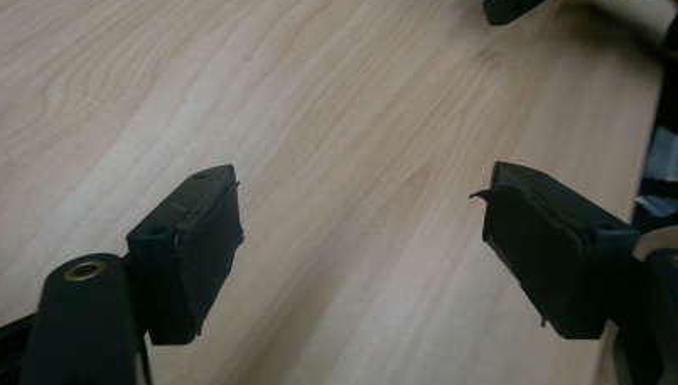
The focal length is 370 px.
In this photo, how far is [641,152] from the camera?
0.827 ft

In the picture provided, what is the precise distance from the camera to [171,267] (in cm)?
6.9

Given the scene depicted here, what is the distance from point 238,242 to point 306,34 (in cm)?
15.7

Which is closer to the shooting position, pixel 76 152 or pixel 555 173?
pixel 76 152

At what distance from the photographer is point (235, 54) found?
0.20m

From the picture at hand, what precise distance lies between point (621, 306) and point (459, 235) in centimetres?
11.6

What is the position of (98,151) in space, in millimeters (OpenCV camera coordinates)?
(-104, -18, 156)

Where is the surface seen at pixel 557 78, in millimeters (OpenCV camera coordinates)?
(157, -82, 261)

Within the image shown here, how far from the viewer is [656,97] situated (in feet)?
0.94

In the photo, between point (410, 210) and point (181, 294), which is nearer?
point (181, 294)

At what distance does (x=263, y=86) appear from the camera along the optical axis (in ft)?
0.63

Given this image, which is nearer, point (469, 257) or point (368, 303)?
point (368, 303)

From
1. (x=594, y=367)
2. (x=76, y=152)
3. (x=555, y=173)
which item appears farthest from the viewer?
(x=555, y=173)

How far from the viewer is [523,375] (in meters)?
0.17

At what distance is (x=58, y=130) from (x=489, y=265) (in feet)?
0.68

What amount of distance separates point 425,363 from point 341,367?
0.123 ft

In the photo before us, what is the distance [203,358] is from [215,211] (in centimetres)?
7.9

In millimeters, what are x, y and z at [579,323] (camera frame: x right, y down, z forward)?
(49, 26, 73)

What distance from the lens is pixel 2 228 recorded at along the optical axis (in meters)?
0.14

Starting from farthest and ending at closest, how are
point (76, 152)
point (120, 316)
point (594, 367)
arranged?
point (594, 367)
point (76, 152)
point (120, 316)

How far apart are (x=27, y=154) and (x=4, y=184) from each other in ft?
0.05

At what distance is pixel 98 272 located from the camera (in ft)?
0.22

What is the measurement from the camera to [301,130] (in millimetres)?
186
